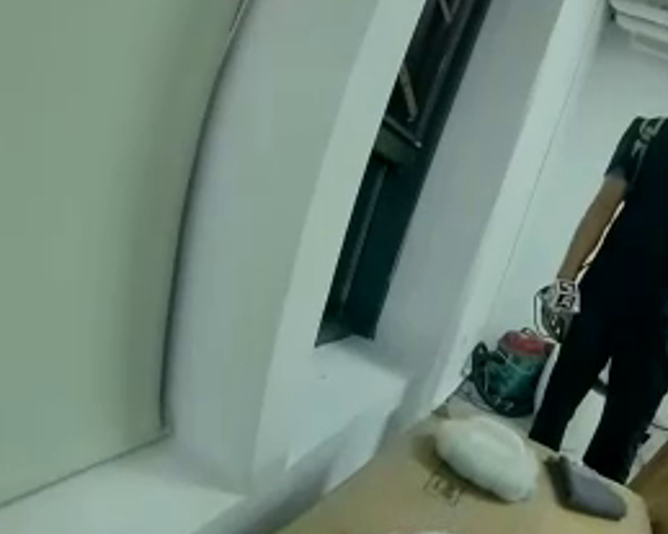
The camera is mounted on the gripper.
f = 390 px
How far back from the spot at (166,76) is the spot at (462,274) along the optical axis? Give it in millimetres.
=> The camera's distance to the spot at (462,274) is greater than its distance to the spot at (166,76) by 730 mm.
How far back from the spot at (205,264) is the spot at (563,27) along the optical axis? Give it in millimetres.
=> The camera's distance to the spot at (563,27) is greater than its distance to the spot at (205,264) by 560 mm.
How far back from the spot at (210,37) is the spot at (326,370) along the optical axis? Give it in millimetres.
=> The camera's distance to the spot at (326,370) is greater than its distance to the spot at (210,37) by 551 mm.
